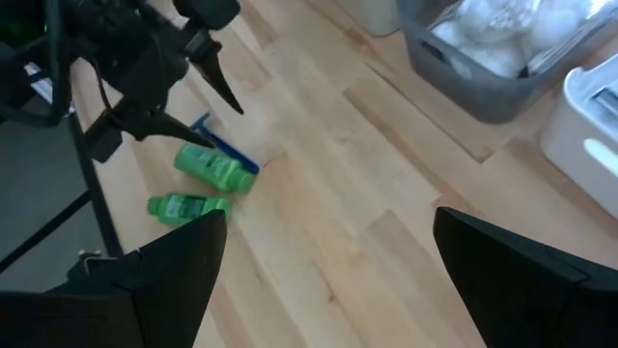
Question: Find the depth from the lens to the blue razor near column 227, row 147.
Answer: 37.2 cm

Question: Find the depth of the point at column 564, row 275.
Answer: 6.2 cm

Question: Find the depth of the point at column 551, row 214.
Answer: 25.2 cm

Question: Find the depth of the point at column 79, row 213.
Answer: 159.4 cm

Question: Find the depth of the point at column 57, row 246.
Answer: 156.8 cm

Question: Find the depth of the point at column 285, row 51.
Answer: 40.1 cm

